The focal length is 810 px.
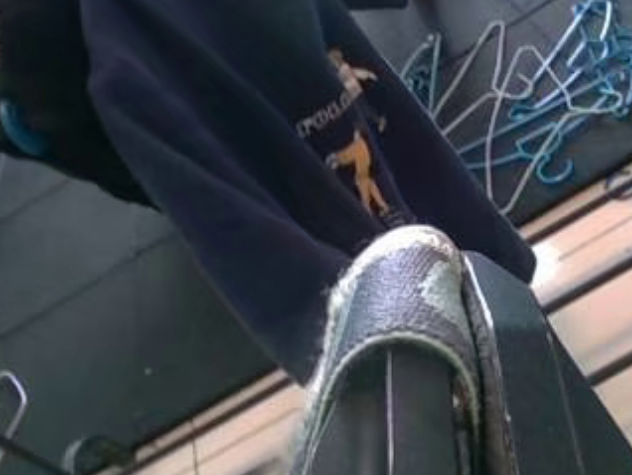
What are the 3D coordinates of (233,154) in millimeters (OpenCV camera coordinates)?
(-44, -46, 437)

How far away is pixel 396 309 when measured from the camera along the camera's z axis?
0.269 ft

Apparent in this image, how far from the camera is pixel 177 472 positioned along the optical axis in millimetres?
1259

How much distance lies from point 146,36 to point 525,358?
360 millimetres

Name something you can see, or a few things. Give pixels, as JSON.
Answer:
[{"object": "dark shirt", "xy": [225, 84]}]

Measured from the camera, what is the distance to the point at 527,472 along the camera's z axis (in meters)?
0.066

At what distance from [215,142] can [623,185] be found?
0.794 meters

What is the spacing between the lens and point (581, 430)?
7.2 centimetres

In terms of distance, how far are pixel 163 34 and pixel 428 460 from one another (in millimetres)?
368

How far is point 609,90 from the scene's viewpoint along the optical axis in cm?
123.5

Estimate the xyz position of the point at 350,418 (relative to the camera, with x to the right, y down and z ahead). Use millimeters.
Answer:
(3, 16, 72)

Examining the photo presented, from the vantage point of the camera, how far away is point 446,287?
0.089 metres

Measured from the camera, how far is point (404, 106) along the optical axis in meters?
0.623

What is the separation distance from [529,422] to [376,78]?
54.4 cm

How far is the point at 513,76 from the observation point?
1400 millimetres
